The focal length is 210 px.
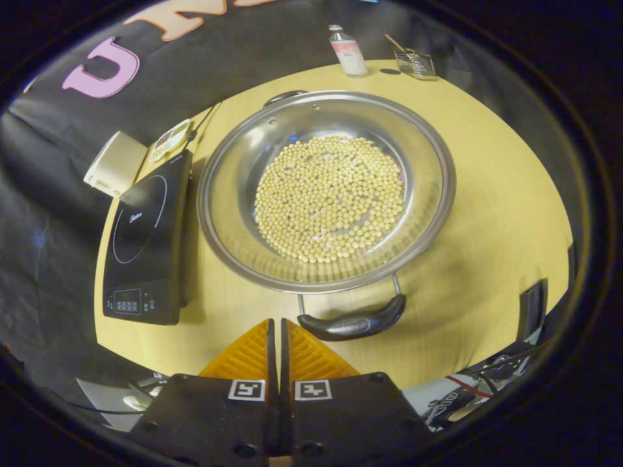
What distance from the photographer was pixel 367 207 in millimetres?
229

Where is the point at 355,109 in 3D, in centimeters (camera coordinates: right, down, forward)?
(6.8, -18.7, 23.0)

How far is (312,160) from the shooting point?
27.0 cm

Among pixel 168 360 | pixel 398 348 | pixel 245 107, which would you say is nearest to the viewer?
pixel 398 348

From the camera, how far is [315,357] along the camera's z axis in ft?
0.308

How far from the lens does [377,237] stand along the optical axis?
0.215 m

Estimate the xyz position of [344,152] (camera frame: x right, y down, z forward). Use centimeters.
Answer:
(4.9, -12.4, 26.0)

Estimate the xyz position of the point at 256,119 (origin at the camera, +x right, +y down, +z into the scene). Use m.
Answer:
(-0.069, -0.182, 0.241)

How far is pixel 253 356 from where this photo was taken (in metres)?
0.090

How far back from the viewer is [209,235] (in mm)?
193

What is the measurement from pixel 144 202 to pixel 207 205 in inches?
8.00

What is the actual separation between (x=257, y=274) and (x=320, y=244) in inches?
3.25

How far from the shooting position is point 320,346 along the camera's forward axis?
4.18 inches

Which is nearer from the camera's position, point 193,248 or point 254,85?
point 193,248

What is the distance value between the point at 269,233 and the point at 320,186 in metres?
0.091

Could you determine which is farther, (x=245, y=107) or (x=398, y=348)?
(x=245, y=107)

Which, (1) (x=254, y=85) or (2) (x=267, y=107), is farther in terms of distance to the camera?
(1) (x=254, y=85)

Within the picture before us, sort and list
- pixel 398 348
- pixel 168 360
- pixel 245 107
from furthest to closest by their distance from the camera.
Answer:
pixel 245 107 → pixel 168 360 → pixel 398 348

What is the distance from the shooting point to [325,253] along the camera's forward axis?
0.730 ft

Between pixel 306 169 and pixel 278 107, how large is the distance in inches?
4.41

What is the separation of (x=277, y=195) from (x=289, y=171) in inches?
1.73

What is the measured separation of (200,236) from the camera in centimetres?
29.0
